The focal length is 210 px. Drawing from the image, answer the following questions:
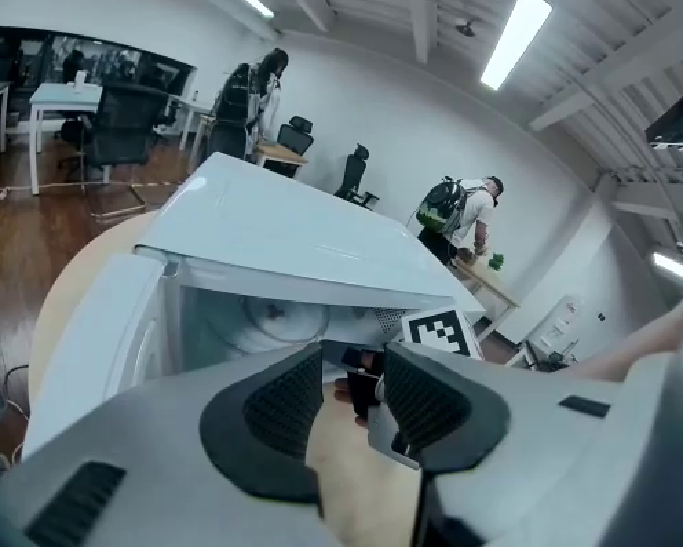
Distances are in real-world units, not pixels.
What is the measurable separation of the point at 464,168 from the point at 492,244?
1103 mm

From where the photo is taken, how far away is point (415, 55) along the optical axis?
1.77 metres

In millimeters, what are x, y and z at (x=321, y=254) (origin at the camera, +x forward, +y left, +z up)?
(209, 20, 19)

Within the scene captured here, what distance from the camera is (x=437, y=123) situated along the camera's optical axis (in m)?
2.09

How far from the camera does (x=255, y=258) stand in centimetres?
15.6

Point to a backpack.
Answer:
(438, 210)

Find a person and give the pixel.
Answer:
(475,215)

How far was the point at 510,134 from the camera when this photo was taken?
1798 millimetres

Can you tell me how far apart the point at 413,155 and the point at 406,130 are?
0.35 m

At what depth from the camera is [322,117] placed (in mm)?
2529

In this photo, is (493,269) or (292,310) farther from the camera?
(493,269)

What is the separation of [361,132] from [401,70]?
3.450 feet

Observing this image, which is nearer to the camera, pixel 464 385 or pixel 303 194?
pixel 464 385

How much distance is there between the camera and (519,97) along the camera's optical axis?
1521 mm

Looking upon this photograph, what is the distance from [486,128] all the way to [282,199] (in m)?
3.03

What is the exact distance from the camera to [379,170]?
2.60 meters

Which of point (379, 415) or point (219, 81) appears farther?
point (219, 81)

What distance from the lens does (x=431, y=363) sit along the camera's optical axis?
86 millimetres

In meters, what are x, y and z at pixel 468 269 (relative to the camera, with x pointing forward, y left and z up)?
(1.902, -1.284, 0.014)
